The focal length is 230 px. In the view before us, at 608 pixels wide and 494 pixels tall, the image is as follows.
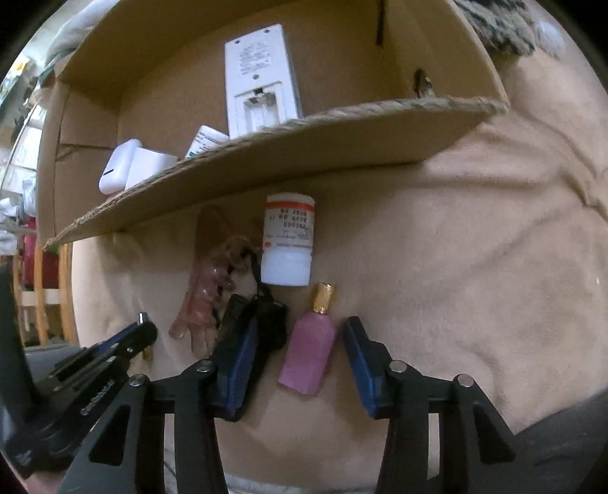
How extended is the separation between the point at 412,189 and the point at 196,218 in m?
0.14

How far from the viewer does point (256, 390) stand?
0.430 ft

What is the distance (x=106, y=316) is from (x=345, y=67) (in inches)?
12.38

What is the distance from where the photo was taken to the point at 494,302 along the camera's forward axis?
0.10m

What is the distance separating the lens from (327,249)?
12.4 cm

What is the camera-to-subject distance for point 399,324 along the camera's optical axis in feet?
0.37

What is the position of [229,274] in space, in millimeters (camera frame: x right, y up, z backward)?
(-46, -7, -141)

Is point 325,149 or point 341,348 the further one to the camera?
point 341,348

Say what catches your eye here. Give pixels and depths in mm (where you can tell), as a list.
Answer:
- black hand grip (272, 323): 127 mm
- small bottle (203, 140): 123 mm
- cardboard box (265, 151): 56 mm
- patterned fluffy blanket (509, 22)
- white pill bottle (288, 243): 115 mm
- gold cap (323, 298): 120 mm

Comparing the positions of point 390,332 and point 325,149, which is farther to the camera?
point 390,332

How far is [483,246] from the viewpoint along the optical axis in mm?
99

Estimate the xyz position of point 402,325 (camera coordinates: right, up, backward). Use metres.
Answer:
(0.052, -0.032, -0.111)

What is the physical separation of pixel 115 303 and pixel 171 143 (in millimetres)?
162

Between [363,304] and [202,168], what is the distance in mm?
98

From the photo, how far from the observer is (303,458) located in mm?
119

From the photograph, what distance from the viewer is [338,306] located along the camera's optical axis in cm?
12.1

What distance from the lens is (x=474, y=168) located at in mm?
100

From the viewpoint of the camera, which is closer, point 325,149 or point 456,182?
point 325,149
